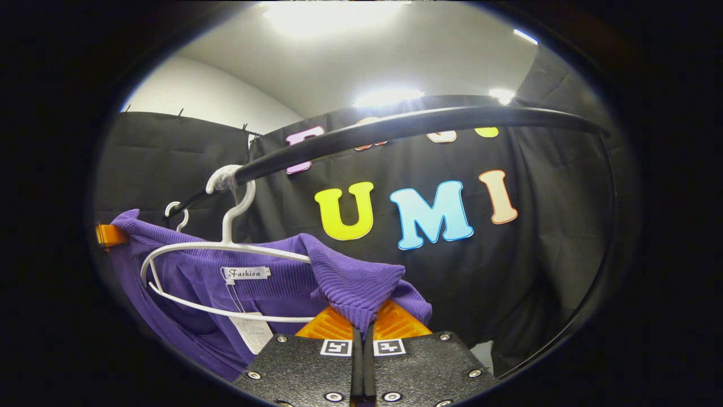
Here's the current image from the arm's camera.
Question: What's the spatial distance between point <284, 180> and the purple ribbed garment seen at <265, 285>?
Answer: 984 mm.

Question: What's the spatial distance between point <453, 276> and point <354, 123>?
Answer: 1101 mm.

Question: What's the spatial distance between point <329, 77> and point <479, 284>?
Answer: 2864 mm.

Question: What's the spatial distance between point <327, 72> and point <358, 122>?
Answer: 1630 mm.

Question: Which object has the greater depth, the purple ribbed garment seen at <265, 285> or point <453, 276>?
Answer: Point <453, 276>.

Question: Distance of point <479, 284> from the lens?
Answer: 686 mm.

